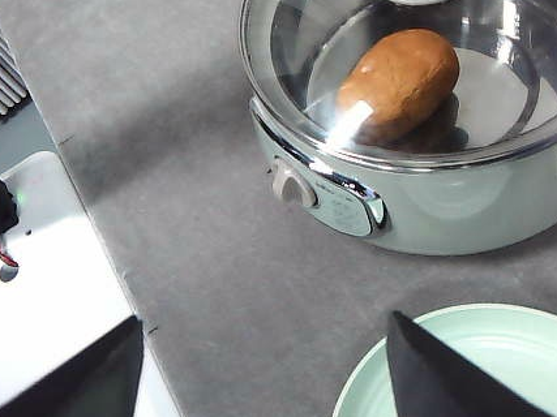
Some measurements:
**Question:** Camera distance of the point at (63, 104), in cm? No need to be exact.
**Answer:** 59cm

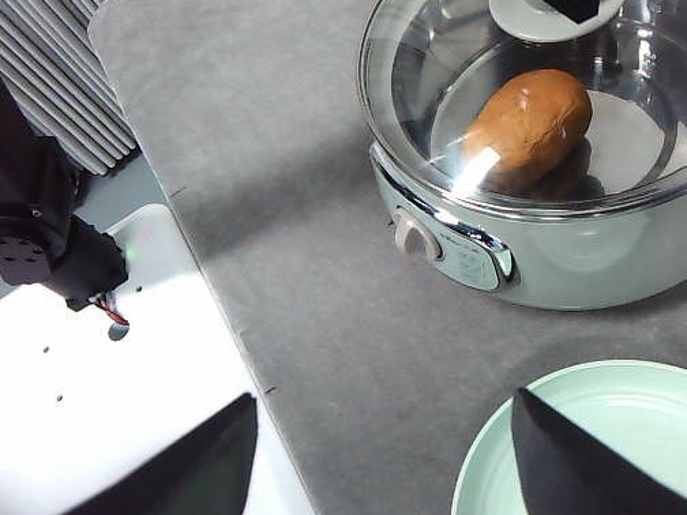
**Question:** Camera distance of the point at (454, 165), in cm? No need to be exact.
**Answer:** 40cm

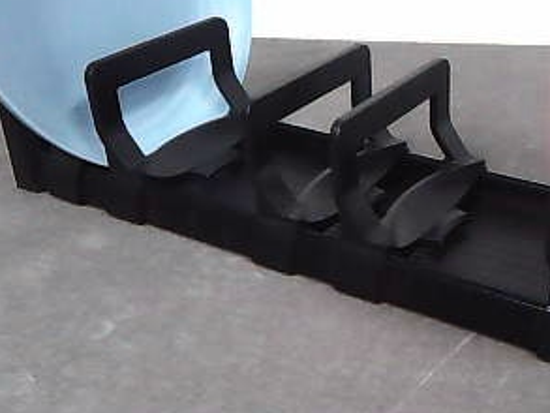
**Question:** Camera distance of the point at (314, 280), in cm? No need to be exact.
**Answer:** 40cm

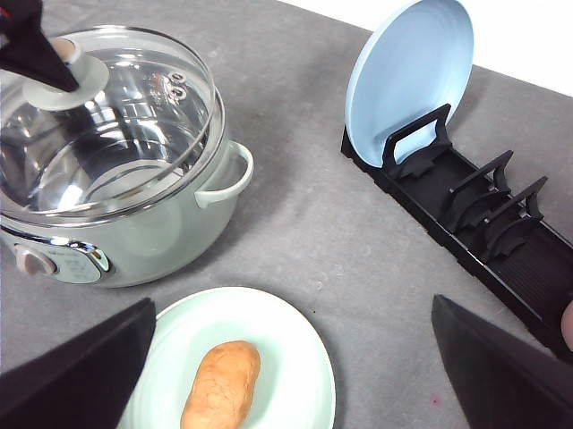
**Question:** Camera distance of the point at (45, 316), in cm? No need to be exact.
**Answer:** 42cm

